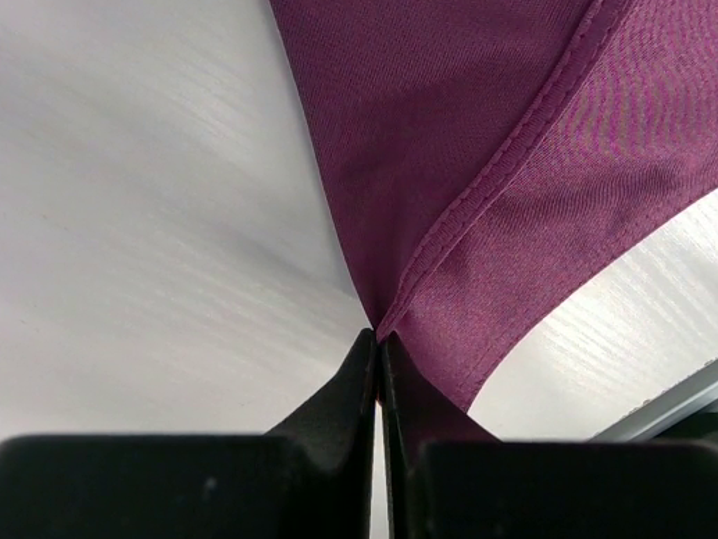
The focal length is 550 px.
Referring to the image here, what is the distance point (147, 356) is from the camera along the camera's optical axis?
0.17 metres

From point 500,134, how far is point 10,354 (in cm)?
15.5

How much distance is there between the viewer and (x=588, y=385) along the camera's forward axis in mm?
189

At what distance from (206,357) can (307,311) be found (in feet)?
0.12

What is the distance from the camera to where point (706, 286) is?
16.4cm

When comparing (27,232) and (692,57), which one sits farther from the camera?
(27,232)

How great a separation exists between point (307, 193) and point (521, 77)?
0.191 ft

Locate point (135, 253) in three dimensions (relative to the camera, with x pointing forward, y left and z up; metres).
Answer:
(0.148, 0.059, 0.004)

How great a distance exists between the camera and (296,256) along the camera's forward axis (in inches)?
5.93

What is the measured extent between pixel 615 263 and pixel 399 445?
0.11 meters

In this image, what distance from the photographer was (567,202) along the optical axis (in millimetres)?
142

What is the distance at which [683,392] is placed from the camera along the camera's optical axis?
0.638 feet

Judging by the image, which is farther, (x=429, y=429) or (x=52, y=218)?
(x=52, y=218)

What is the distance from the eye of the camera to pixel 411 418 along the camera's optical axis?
0.09 meters

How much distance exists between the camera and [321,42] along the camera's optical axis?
11.7 centimetres

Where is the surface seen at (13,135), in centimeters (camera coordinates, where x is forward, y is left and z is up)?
(12.8, 7.8, 3.0)

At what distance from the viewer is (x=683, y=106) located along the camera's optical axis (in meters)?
0.13

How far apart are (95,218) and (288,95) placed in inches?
2.35

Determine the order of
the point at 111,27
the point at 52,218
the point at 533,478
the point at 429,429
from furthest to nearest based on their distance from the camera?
the point at 52,218
the point at 111,27
the point at 429,429
the point at 533,478

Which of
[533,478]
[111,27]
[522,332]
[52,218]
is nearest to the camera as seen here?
[533,478]

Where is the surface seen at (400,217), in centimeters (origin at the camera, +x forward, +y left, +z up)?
(14.0, -1.1, 1.3)

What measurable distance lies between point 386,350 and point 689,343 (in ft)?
0.39

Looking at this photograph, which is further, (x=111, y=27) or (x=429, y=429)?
(x=111, y=27)
